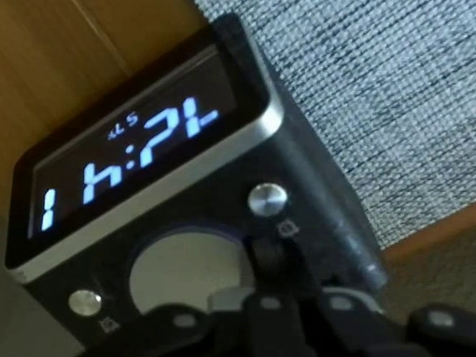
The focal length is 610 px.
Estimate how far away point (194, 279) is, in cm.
18.5
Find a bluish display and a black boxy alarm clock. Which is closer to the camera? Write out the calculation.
Bluish display: at (167, 116), depth ≈ 19.4 cm
Black boxy alarm clock: at (193, 154), depth ≈ 17.4 cm
Depths: 17.4 < 19.4
Closer: black boxy alarm clock
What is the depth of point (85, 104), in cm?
23.0
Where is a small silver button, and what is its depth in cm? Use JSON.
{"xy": [267, 198], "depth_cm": 17.3}
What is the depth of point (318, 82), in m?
0.219
